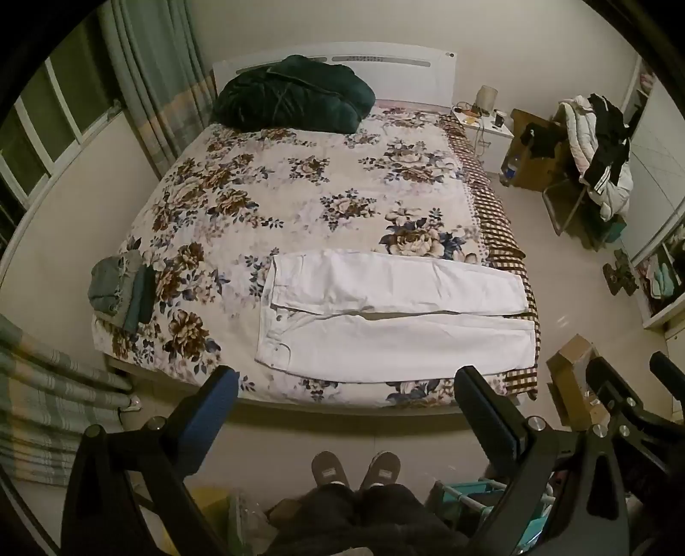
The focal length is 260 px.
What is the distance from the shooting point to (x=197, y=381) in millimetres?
635

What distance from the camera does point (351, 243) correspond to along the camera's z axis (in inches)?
31.95

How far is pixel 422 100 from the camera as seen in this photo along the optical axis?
1442 millimetres

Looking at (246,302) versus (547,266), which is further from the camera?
(547,266)

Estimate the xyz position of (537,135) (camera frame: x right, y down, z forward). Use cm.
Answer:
(147.6, -116.9, 133.3)

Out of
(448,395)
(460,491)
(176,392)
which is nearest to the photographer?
(448,395)

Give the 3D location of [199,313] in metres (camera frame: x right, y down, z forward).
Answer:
(-0.442, 0.077, 0.720)

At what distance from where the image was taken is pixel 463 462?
38.89 inches

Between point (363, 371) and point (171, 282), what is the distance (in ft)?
2.299

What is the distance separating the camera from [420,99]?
56.67 inches

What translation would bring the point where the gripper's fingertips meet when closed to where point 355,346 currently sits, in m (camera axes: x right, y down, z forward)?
(0.031, 0.115, 0.546)

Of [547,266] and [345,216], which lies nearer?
[345,216]

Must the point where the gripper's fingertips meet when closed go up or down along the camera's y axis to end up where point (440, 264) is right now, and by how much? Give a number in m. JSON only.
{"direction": "up", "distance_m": 0.108}

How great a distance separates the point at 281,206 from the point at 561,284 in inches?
75.30

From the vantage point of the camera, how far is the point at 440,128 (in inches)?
48.56

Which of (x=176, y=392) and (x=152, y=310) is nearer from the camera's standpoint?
(x=152, y=310)

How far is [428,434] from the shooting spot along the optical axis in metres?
1.076

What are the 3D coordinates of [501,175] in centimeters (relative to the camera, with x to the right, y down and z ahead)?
(142.2, -102.4, 190.2)

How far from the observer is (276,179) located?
3.189ft

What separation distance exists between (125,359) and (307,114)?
1.399 m

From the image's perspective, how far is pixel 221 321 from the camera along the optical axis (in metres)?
0.707

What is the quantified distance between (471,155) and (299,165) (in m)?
0.862

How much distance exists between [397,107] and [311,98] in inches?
23.21

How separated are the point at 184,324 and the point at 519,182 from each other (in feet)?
8.515

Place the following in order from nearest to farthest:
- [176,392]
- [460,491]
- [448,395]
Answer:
[448,395]
[460,491]
[176,392]

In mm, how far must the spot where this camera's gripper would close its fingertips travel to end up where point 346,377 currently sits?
545

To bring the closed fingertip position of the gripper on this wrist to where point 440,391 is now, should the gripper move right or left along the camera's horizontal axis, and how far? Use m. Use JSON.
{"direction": "right", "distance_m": 0.256}
